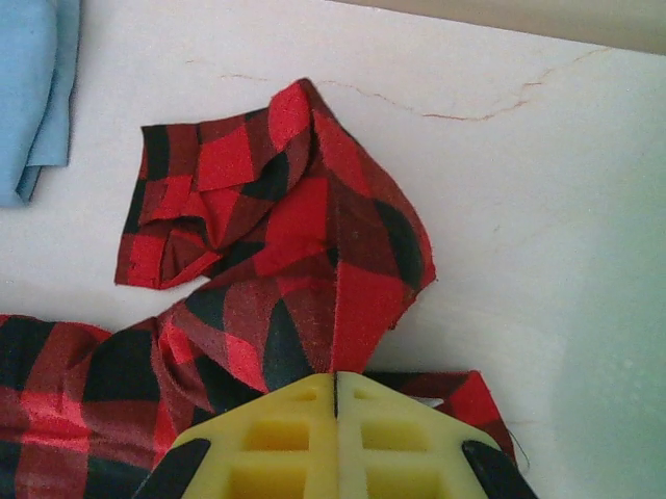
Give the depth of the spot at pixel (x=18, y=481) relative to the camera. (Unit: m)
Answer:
approx. 0.229 m
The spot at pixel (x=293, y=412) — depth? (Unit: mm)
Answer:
approx. 72 mm
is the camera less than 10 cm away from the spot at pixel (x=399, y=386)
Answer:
nope
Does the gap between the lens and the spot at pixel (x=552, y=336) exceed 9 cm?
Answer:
yep
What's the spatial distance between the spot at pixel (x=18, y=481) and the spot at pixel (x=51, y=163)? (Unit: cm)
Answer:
approx. 20.1 cm
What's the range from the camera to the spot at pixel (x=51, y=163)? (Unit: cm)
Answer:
approx. 28.6 cm
